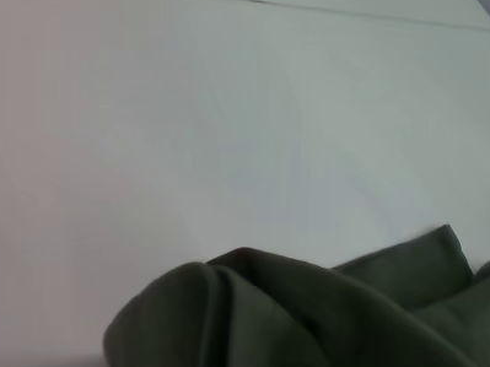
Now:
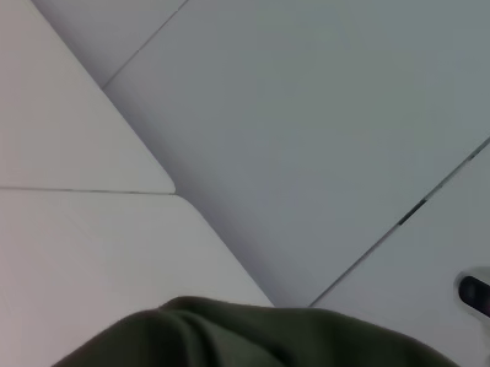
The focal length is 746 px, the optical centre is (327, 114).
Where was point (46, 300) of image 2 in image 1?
[411, 99]
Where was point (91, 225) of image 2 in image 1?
[434, 49]
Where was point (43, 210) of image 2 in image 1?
[399, 34]
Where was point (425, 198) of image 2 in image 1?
out of view
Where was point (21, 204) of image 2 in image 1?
[384, 28]
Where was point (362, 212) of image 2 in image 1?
out of view
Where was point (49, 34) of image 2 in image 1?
out of view
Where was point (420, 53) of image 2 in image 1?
out of view
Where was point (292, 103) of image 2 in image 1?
out of view
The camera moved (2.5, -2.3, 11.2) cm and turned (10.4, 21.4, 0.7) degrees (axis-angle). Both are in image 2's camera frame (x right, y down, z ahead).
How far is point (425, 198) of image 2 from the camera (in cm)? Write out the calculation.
In image 1: out of view, so can't triangulate
Depth: about 86.5 cm
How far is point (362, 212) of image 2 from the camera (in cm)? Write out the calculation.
In image 1: out of view, so can't triangulate
Depth: about 88.4 cm
